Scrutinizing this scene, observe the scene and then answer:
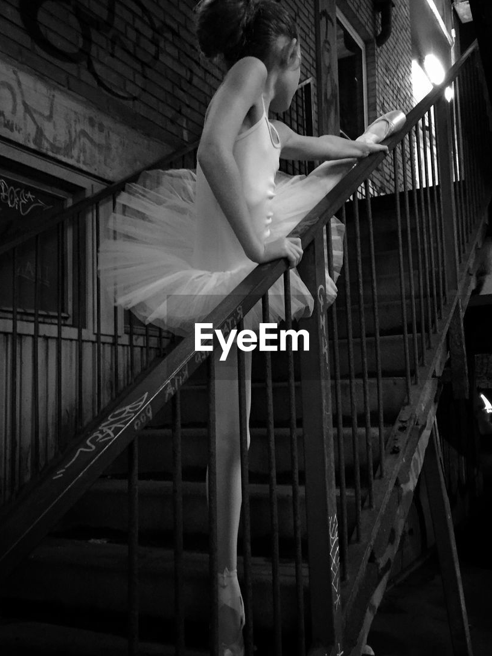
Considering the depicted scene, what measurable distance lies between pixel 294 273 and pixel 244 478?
2.43ft

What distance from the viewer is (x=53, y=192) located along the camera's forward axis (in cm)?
350

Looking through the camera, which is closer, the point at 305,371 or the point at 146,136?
the point at 305,371

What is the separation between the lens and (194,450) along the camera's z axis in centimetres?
279

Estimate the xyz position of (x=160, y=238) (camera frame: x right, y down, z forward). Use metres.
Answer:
(-0.29, -0.31, 2.04)

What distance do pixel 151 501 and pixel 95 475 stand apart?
1.62m

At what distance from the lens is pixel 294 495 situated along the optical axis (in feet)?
5.16

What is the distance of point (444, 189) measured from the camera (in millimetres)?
3188

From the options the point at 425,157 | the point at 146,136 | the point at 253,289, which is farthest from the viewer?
the point at 146,136

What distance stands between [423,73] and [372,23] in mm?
3053

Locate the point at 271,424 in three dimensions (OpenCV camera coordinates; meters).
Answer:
(0.07, 0.25, 1.53)

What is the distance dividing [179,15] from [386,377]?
11.1 feet

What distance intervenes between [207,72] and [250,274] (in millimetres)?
3855

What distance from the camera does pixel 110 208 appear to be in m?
3.80

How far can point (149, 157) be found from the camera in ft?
13.5

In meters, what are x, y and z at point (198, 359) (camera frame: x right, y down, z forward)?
(-0.10, 0.07, 1.24)

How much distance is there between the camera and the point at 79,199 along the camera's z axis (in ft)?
11.9

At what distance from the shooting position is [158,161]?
364 centimetres

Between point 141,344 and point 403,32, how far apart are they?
27.2 feet

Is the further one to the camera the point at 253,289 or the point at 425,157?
the point at 425,157

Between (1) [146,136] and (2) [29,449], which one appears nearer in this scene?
(2) [29,449]

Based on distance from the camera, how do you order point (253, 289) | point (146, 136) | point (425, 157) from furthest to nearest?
point (146, 136) > point (425, 157) > point (253, 289)

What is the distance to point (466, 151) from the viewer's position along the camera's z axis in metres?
3.68
